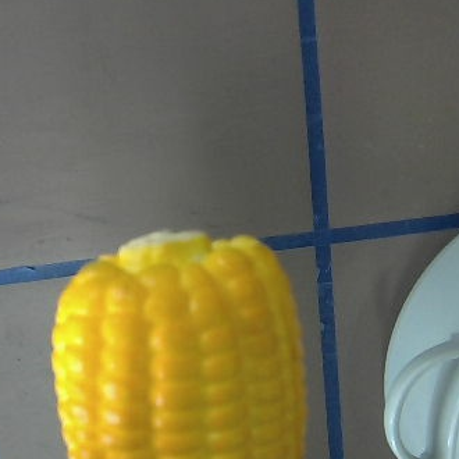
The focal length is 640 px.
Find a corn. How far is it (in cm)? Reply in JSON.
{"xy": [181, 395], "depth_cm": 10.9}
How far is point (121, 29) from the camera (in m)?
0.386
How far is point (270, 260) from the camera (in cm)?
11.7
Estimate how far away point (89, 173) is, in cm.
40.6
